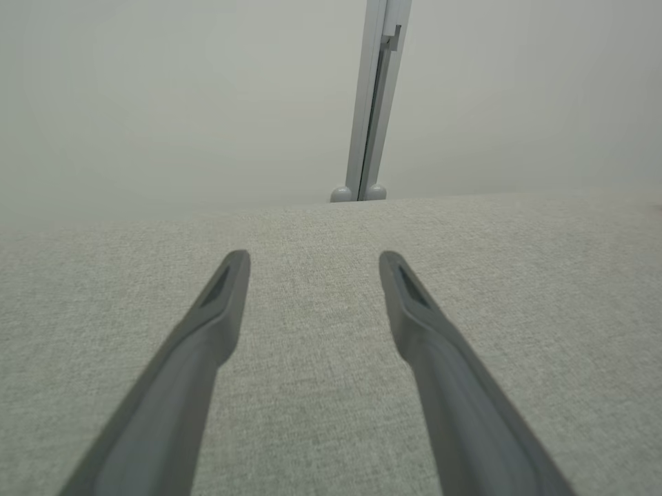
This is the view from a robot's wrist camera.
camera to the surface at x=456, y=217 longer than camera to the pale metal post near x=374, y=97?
No
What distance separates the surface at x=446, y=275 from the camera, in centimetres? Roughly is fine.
23 centimetres.
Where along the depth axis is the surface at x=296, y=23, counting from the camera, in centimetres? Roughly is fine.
Approximately 44 centimetres.
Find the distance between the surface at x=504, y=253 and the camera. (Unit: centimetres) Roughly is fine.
Its depth is about 26 centimetres.
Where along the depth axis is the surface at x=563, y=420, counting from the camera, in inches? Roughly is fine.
The surface at x=563, y=420 sits about 6 inches away.
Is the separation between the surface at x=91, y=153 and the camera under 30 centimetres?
No
